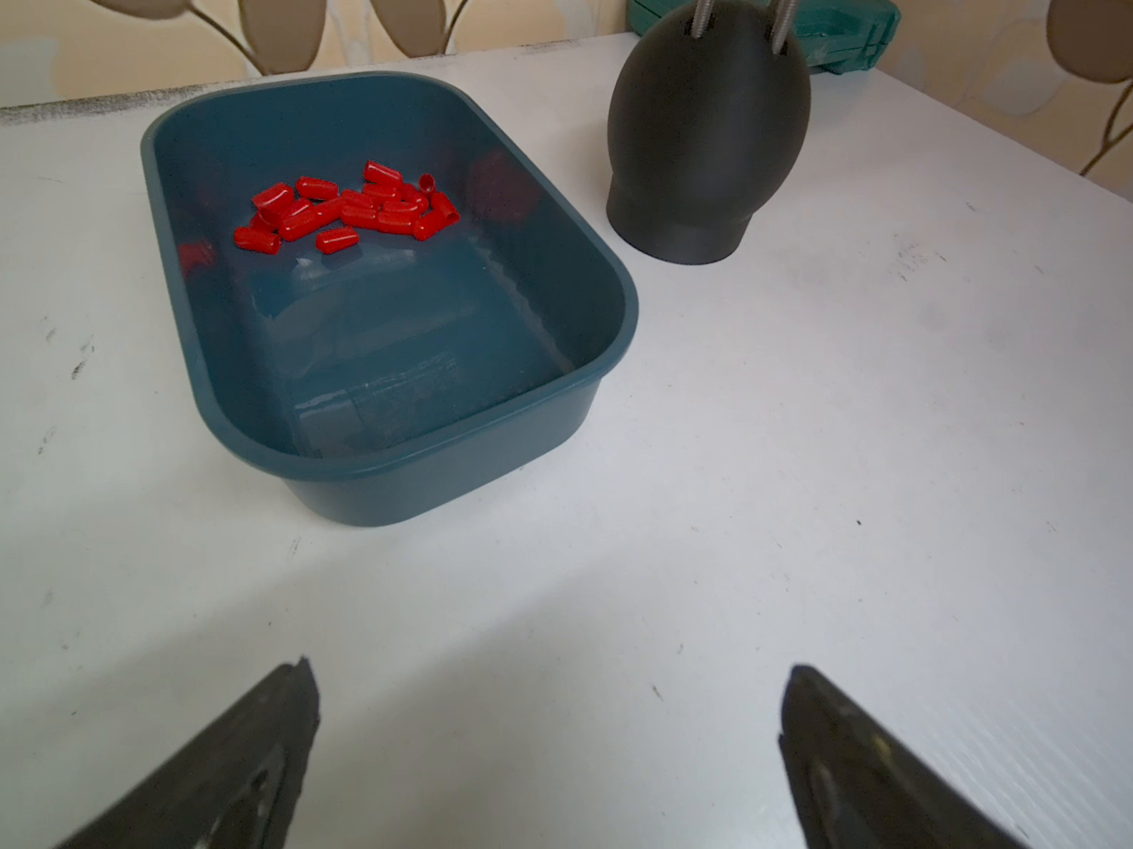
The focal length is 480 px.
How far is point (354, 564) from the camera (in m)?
0.19
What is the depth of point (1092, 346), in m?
0.31
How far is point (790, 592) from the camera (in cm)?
20.2
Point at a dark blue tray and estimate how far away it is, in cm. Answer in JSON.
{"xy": [399, 364], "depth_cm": 24.6}
